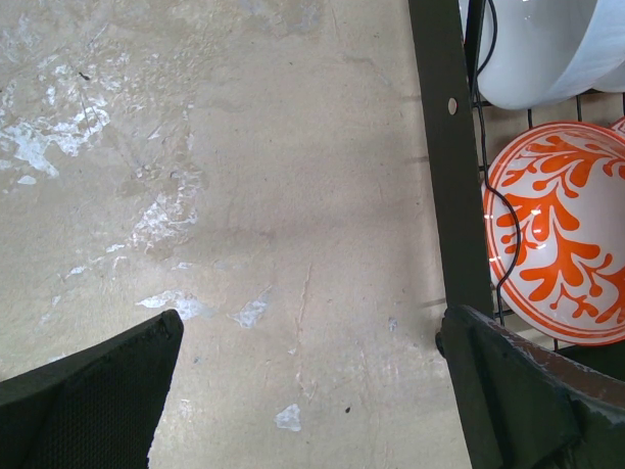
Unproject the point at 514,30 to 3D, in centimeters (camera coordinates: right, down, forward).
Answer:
(11.2, -11.4, 23.8)

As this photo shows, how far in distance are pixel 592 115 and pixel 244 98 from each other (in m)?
0.221

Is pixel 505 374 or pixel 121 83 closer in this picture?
pixel 505 374

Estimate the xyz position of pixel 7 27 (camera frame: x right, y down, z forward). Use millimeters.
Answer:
(-155, -105, 234)

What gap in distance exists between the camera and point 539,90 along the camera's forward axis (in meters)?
0.199

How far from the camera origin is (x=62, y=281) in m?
0.243

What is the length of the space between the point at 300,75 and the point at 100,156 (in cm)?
12.0

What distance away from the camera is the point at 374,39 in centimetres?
26.4

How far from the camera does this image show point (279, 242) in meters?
0.261

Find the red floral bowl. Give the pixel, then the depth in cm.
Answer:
(582,234), 24.9 cm

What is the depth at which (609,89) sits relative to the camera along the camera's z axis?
9.26 inches

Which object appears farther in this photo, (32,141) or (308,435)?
(308,435)

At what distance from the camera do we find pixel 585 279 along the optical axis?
0.244 meters

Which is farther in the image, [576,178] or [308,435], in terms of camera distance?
[308,435]

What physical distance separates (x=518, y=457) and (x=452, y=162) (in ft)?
0.509

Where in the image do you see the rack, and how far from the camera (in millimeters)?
[444, 147], 229 millimeters

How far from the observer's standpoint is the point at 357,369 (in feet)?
0.892

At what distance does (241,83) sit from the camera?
9.97 inches

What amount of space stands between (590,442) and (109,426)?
0.328 ft
